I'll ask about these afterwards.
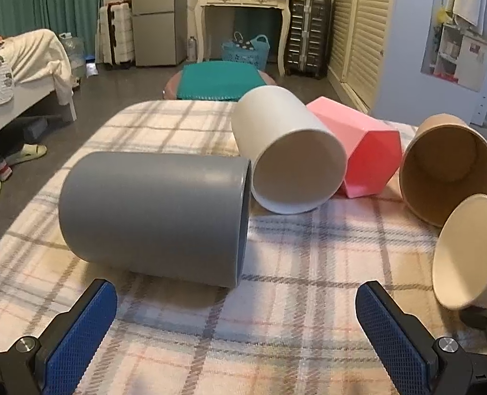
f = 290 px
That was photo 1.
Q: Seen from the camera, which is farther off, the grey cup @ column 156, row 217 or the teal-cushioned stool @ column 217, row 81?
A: The teal-cushioned stool.
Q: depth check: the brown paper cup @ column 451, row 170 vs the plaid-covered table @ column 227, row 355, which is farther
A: The brown paper cup.
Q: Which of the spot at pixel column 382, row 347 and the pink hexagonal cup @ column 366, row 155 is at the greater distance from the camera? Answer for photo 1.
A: The pink hexagonal cup @ column 366, row 155.
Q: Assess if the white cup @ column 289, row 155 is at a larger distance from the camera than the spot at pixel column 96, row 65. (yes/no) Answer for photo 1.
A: No.
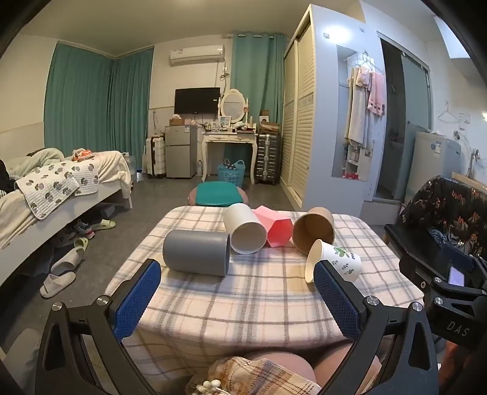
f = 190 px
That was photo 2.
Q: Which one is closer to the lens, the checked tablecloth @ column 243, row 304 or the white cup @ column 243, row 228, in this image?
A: The checked tablecloth.
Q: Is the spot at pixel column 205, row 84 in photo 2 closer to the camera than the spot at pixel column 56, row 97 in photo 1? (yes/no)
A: No.
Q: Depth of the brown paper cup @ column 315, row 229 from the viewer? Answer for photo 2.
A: ~40.5 centimeters.
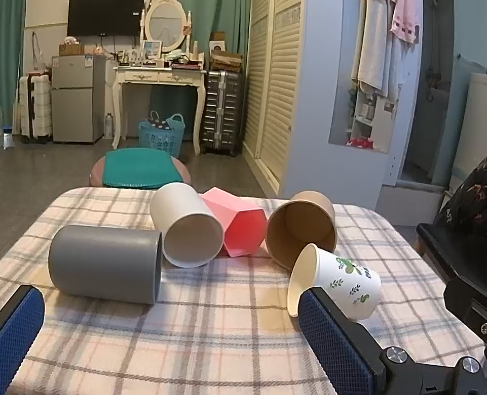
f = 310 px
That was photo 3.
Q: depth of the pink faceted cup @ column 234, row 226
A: ~36.1 centimeters.
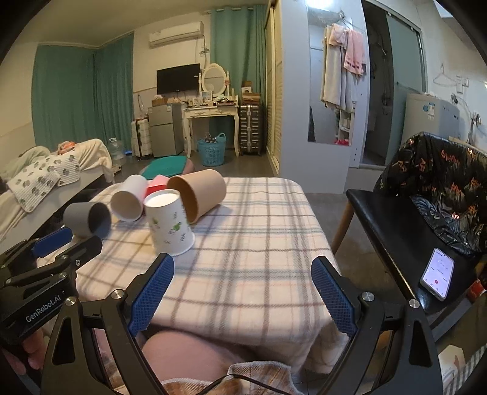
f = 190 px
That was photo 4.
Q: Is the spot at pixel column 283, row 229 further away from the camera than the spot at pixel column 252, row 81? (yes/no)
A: No.
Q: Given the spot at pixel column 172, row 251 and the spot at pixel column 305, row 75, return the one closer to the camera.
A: The spot at pixel column 172, row 251.
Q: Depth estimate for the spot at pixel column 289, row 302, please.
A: ~18.6 centimeters.
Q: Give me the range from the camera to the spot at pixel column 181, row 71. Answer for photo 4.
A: ~222.8 centimeters.
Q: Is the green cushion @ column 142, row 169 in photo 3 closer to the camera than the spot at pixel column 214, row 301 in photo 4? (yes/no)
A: No.
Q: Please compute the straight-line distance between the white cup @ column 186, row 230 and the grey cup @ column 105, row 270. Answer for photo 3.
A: ~10.9 centimeters.
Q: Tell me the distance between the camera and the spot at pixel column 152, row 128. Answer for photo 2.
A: ~280.8 centimeters.
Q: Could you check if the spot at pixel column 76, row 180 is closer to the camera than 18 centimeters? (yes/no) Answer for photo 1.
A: Yes.
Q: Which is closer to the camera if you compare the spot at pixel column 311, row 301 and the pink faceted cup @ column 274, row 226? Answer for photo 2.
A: The spot at pixel column 311, row 301.
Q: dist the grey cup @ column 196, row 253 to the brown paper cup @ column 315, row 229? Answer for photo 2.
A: ~27.9 centimeters.
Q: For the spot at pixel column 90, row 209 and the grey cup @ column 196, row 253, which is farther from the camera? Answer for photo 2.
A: The spot at pixel column 90, row 209.
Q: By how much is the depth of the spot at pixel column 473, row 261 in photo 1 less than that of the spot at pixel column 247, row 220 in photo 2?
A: 20.0 centimeters.
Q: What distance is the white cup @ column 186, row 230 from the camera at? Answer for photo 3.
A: ~33.2 centimeters.
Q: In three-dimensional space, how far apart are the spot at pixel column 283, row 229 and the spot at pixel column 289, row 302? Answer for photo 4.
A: ~13.9 centimeters.
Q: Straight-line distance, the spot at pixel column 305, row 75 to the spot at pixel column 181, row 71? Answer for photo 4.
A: ~212.2 centimeters.
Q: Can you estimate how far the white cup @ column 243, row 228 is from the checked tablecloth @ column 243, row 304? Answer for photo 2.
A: ~13.8 centimeters.
